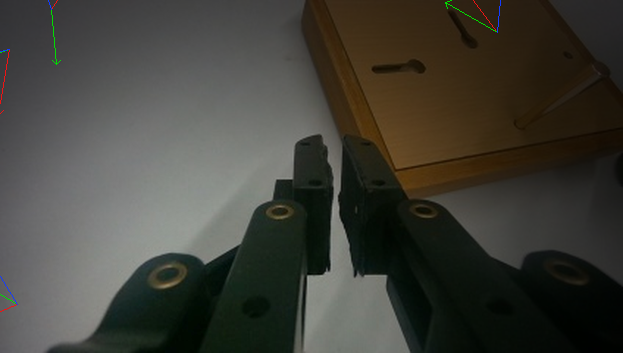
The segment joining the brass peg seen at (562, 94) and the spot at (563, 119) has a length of 45 millimeters.
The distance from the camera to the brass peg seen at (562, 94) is 132 millimeters.
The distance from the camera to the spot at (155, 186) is 129 millimeters.
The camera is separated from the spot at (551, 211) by 168 millimeters.
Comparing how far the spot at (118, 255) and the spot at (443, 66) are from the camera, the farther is the spot at (443, 66).
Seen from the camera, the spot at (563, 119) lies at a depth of 167 millimeters.
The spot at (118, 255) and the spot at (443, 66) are 171 millimeters apart.
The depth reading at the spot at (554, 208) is 169 millimeters.
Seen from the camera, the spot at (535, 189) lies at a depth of 172 millimeters.
